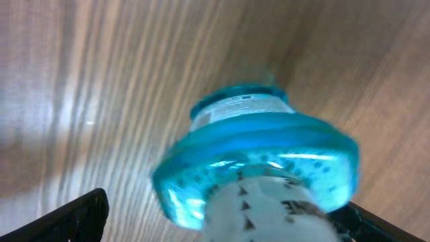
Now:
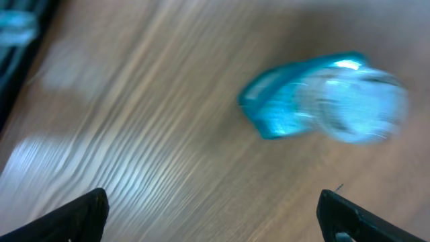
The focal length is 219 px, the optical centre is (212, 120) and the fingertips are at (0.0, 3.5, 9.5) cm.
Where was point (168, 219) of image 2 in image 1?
out of view
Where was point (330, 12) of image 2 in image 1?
out of view
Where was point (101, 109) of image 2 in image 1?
[55, 153]
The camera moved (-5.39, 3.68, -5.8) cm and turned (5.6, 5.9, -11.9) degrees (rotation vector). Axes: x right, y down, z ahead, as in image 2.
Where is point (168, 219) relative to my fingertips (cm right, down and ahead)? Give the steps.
Match in image 1: out of view, so can't triangulate
Depth ≈ 29.6 cm
Right of the camera = (x − centre x) × depth ÷ focal length = (168 − 212) × 29.6 ÷ 219 = -5.9 cm
Down from the camera = (y − centre y) × depth ÷ focal length = (219 − 120) × 29.6 ÷ 219 = 13.4 cm
From the fingertips = (right, down, depth) − fingertips = (-5.9, 13.4, 29.6) − (0.0, 3.5, 9.5) = (-5.9, 9.9, 20.1) cm
Between the fingers? no
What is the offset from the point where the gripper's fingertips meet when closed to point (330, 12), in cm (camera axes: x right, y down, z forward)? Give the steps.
Match in image 1: out of view, so can't triangulate
Depth ≈ 23.7 cm
Right of the camera ≈ 13.0 cm
Down from the camera ≈ -11.9 cm
From the fingertips = (right, down, depth) − fingertips = (13.0, -11.9, 23.7) − (0.0, 3.5, 9.5) = (13.0, -15.4, 14.2) cm
Between the fingers? no
